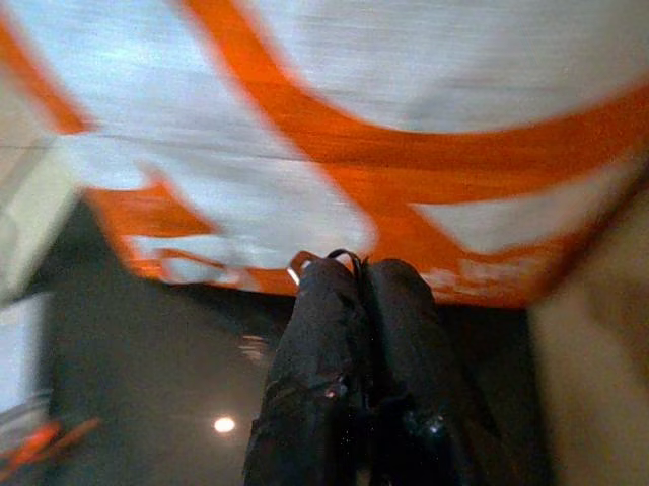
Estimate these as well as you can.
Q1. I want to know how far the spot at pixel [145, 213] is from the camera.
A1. About 7.2 inches from the camera.

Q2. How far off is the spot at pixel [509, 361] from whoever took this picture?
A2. Depth: 8.2 inches.

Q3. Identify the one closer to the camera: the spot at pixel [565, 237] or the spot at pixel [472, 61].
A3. It looks like the spot at pixel [472, 61] is nearer.

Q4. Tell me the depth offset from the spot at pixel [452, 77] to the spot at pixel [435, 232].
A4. I'd say 2.2 inches.

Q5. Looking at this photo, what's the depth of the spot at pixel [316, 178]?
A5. Approximately 5.5 inches.

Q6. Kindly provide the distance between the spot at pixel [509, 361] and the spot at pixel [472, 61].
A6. approx 6.5 inches

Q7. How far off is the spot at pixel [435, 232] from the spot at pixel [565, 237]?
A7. approx 1.9 inches

